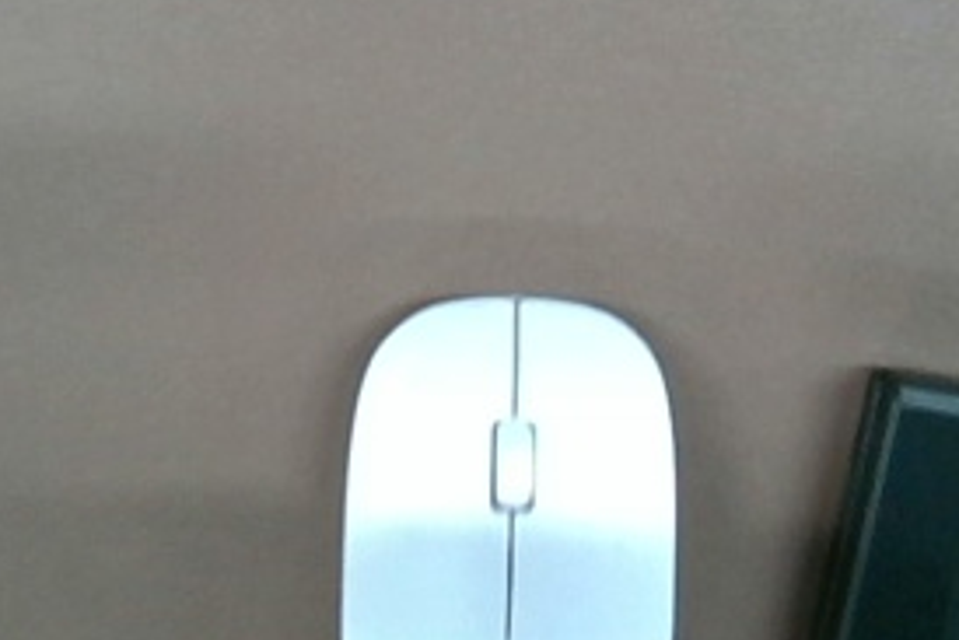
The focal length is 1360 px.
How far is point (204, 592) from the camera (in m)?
0.254
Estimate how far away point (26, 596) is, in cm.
25.4
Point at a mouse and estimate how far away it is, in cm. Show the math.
Location: (509, 491)
Endpoints: (344, 592), (673, 592)
Apparent size = 673 - 344 = 329 px
True size ≈ 5.5 cm
Distance = focal length · true size / apparent size = 1360 · 5.5 / 329 = 22.7 cm
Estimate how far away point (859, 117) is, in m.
0.242
